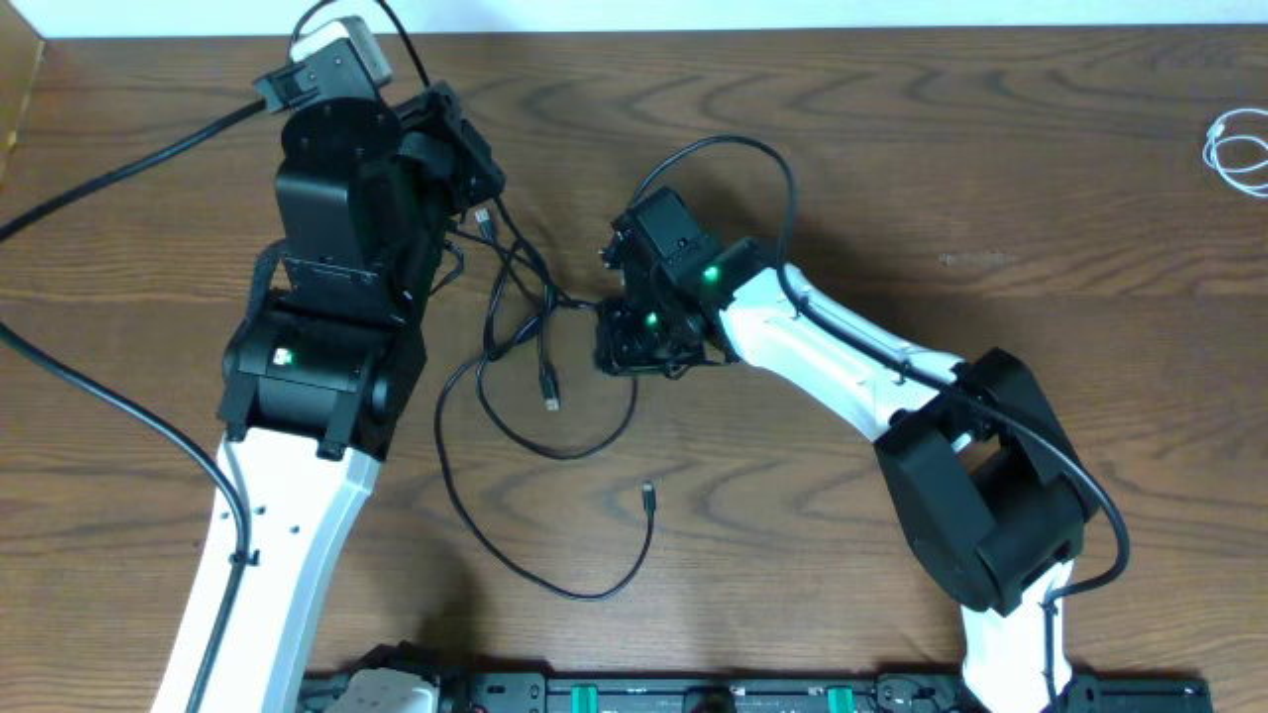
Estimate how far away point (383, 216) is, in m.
0.45
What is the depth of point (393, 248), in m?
0.47
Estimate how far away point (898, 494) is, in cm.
50.9
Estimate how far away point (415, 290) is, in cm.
48.8
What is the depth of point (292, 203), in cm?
41.9
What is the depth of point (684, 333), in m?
0.68
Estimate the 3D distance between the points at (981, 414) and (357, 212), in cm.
36.3
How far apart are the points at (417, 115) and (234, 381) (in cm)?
19.5
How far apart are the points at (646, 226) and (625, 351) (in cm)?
13.6
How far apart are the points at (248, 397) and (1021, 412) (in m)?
0.40
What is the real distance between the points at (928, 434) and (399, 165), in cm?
30.4
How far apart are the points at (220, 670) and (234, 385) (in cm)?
13.0
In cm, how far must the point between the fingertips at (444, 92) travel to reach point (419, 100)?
7.9
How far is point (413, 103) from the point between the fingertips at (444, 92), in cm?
8.1
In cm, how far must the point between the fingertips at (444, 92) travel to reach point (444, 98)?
9.5
